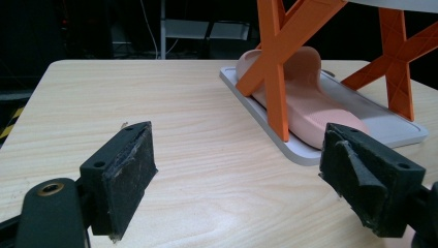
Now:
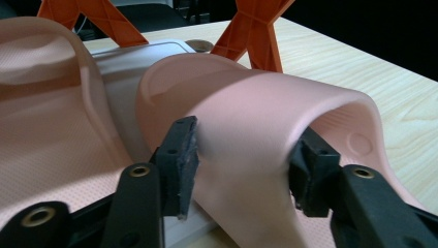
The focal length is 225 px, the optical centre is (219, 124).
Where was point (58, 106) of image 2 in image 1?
[298, 86]
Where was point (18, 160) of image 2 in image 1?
[308, 100]
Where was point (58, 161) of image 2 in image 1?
[325, 104]
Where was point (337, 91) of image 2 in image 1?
out of view
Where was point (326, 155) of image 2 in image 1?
on the gripper
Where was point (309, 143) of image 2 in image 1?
on the gripper
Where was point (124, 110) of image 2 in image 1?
hidden
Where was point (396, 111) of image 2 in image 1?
out of view
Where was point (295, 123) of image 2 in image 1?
out of view
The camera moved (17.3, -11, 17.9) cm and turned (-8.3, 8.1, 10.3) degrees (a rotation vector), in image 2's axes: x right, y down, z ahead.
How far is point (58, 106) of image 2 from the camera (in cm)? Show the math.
In image 1: (298, 86)
Lens distortion: small
Without the rotation = (298, 86) rotated by (8.3, -8.1, -10.3) degrees = (255, 43)
Shift in x = 255 - 58 = 197 px
Pixels from centre = 255 - 219 = 36 px
Depth = (focal length * move right - pixels from centre * move ahead) / shift = (225 * 17.3 - 36 * 17.9) / 197 = (3892.5 - 644.4) / 197 = 3248.1 / 197 = 16.5 cm
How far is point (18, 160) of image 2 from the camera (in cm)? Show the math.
In image 1: (308, 100)
Lens distortion: small
Without the rotation = (308, 100) rotated by (8.3, -8.1, -10.3) degrees = (267, 55)
Shift in x = 267 - 18 = 249 px
Pixels from centre = 267 - 219 = 48 px
Depth = (focal length * move right - pixels from centre * move ahead) / shift = (225 * 17.3 - 48 * 17.9) / 249 = (3892.5 - 859.2) / 249 = 3033.3 / 249 = 12.2 cm
